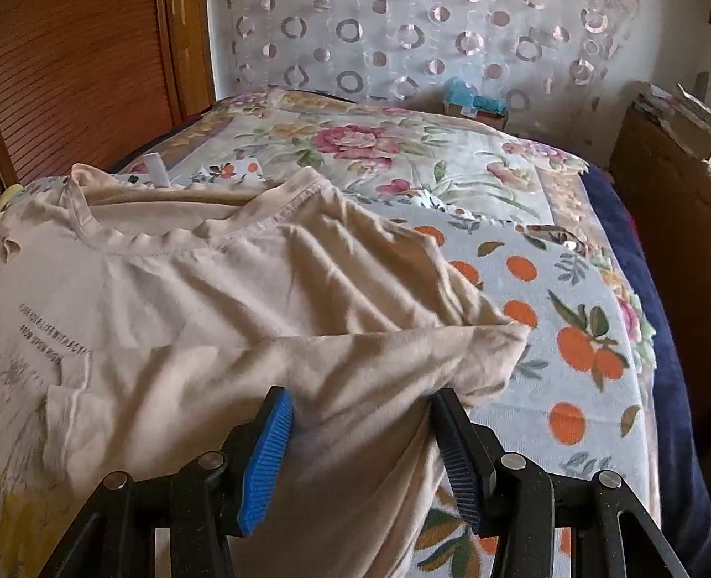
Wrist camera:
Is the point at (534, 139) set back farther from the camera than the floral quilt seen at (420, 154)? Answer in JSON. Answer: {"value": true}
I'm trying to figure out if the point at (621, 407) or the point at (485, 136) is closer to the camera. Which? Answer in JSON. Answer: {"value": "point at (621, 407)"}
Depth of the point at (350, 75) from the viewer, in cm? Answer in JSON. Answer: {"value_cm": 163.9}
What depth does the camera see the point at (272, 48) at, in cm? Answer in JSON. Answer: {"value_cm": 159.6}
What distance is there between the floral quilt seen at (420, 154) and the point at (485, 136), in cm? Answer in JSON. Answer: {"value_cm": 31.7}
